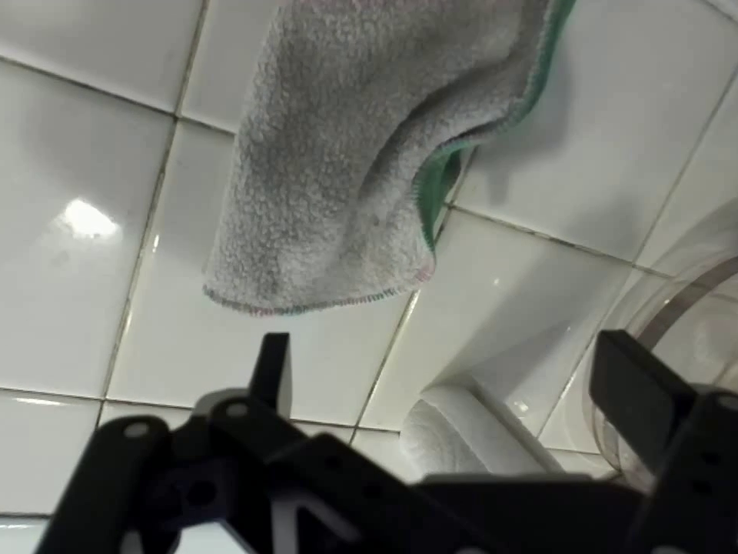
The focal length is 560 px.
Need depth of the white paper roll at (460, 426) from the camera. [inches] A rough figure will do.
10 inches
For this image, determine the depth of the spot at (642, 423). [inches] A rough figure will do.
5 inches
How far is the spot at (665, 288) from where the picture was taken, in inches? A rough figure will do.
11 inches
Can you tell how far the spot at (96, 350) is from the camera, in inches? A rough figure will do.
8 inches
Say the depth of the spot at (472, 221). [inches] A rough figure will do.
9 inches
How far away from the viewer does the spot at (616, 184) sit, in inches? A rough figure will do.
10 inches
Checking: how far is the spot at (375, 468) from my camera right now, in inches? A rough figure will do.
4 inches
